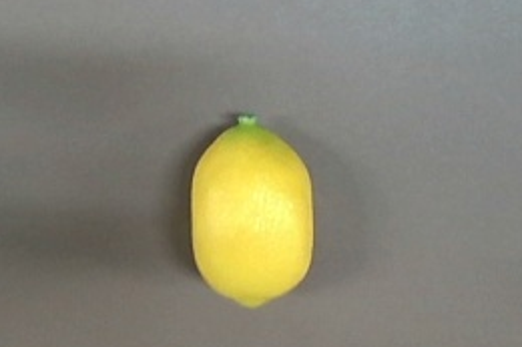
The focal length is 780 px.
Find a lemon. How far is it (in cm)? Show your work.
Location: (249, 191)
Endpoints: (251, 117), (251, 305)
Size in pixels = 305 − 117 = 188 px
Real size ≈ 9.1 cm
Distance = focal length × real size ÷ size in pixels = 780 × 9.1 ÷ 188 = 37.8 cm
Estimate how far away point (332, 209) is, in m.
0.409
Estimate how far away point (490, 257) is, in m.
0.410
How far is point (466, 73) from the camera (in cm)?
39.2
